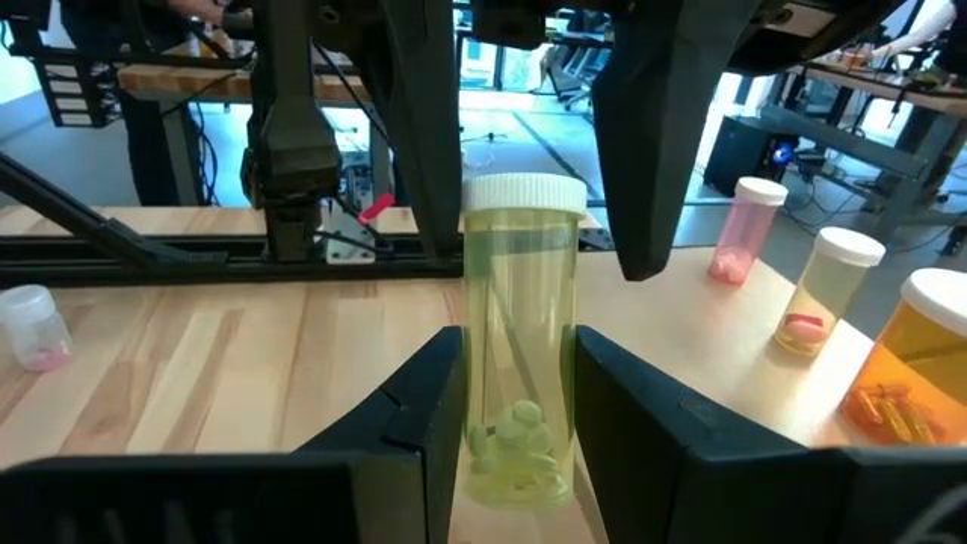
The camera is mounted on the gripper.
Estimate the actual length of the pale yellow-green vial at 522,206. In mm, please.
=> 63
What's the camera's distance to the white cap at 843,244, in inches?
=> 8.7
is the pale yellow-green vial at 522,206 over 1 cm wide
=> yes
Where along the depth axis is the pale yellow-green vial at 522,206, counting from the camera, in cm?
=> 9.1
